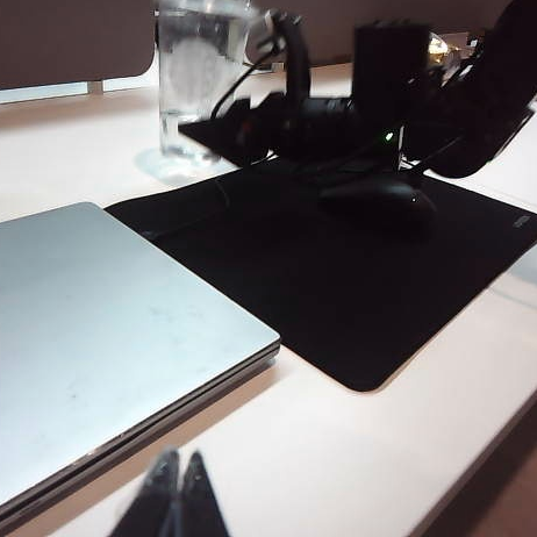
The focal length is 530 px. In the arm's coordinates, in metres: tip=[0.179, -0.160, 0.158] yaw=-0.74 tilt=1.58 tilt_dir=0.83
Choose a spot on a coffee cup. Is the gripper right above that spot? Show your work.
Coffee cup: pixel (192, 77)
Where the gripper would land: below the image
Error right in the image ≈ -0.035 m
Error up in the image ≈ 0.440 m
Image right, in the arm's axes = (cos(yaw), sin(yaw)) = (cos(-0.74), sin(-0.74)) = (0.738, -0.674)
Image up, in the arm's axes = (-sin(yaw), cos(yaw)) = (0.674, 0.738)
Move = error right × image right + error up × image up = -0.035 × (0.738, -0.674) + 0.440 × (0.674, 0.738) = (0.271, 0.348) m
Goal = tip + move = (0.179, -0.160) + (0.271, 0.348) = (0.450, 0.188) m
Distance to move = √(0.271² + 0.348²) = 0.441 m
Lined up (within 0.02 m)? 0.441 ≥ 0.02, so no
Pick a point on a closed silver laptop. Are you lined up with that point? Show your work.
Closed silver laptop: pixel (5, 351)
Where the gripper would land: below the image
Error right in the image ≈ -0.114 m
Error up in the image ≈ 0.165 m
Image right, in the arm's axes = (cos(yaw), sin(yaw)) = (cos(-0.74), sin(-0.74)) = (0.738, -0.674)
Image up, in the arm's axes = (-sin(yaw), cos(yaw)) = (0.674, 0.738)
Move = error right × image right + error up × image up = -0.114 × (0.738, -0.674) + 0.165 × (0.674, 0.738) = (0.027, 0.199) m
Goal = tip + move = (0.179, -0.160) + (0.027, 0.199) = (0.206, 0.039) m
Distance to move = √(0.027² + 0.199²) = 0.201 m
Lined up (within 0.02 m)? 0.201 ≥ 0.02, so no
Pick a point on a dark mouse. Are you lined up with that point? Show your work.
Dark mouse: pixel (378, 195)
Where the gripper would land: below the image
Error right in the image ≈ 0.144 m
Error up in the image ≈ 0.404 m
Image right, in the arm's axes = (cos(yaw), sin(yaw)) = (cos(-0.74), sin(-0.74)) = (0.738, -0.674)
Image up, in the arm's axes = (-sin(yaw), cos(yaw)) = (0.674, 0.738)
Move = error right × image right + error up × image up = 0.144 × (0.738, -0.674) + 0.404 × (0.674, 0.738) = (0.379, 0.201) m
Goal = tip + move = (0.179, -0.160) + (0.379, 0.201) = (0.558, 0.041) m
Distance to move = √(0.379² + 0.201²) = 0.429 m
Lined up (within 0.02 m)? 0.429 ≥ 0.02, so no
